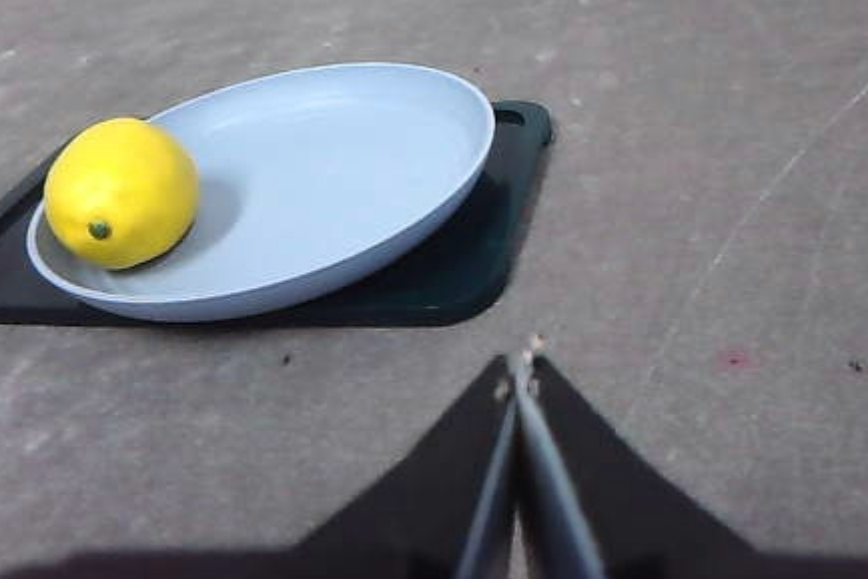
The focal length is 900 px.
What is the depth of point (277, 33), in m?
0.619
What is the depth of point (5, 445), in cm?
31.6
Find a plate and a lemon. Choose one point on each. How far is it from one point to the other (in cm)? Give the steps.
Plate: pixel (331, 167), depth ≈ 42.2 cm
Lemon: pixel (123, 187), depth ≈ 35.0 cm
Gap in the image plane ≈ 6.6 cm
Depth gap = 42.2 - 35.0 = 7.2 cm
Total distance = √(gap in the image plane² + depth gap²) = √(6.6² + 7.2²) = 9.8 cm
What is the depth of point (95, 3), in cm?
74.3
